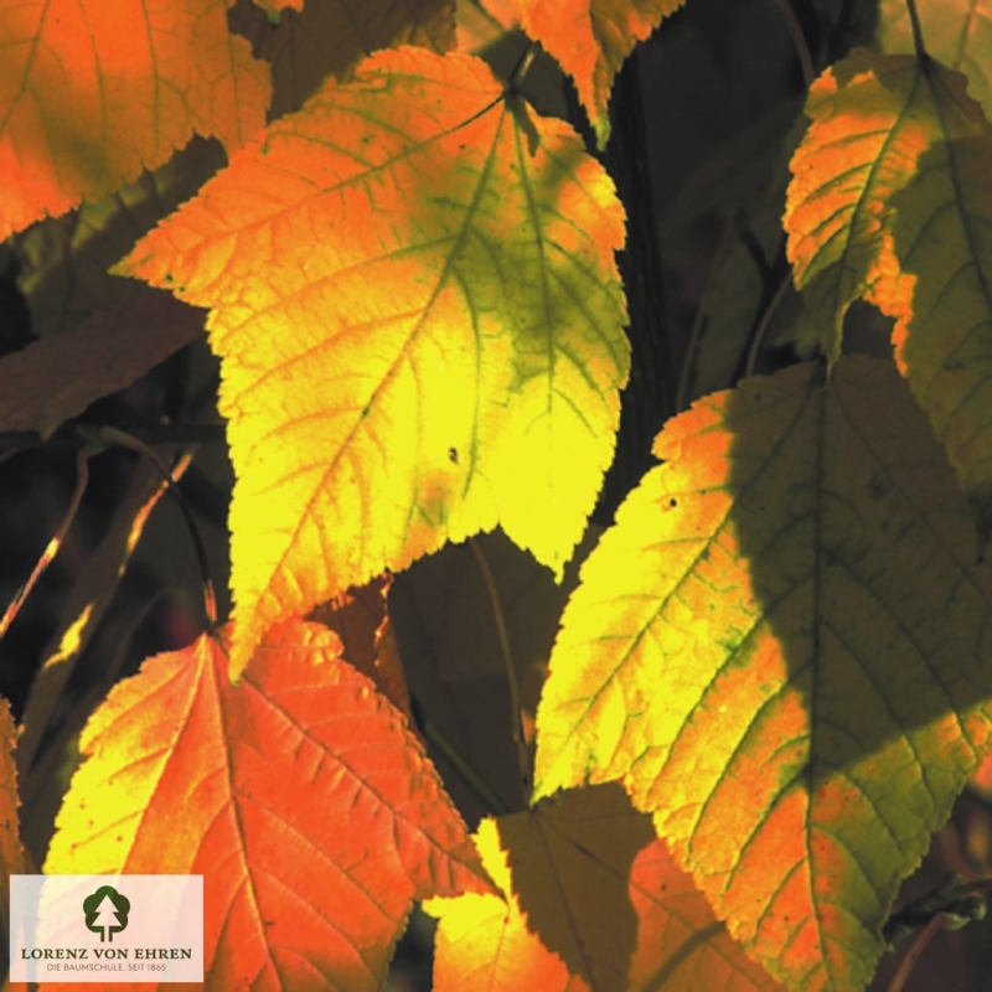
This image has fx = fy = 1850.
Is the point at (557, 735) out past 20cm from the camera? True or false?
true
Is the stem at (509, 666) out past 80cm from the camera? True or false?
false
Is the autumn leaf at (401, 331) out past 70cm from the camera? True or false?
false
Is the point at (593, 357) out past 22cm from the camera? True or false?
true
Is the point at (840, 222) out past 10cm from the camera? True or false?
true
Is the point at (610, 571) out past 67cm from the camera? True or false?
false
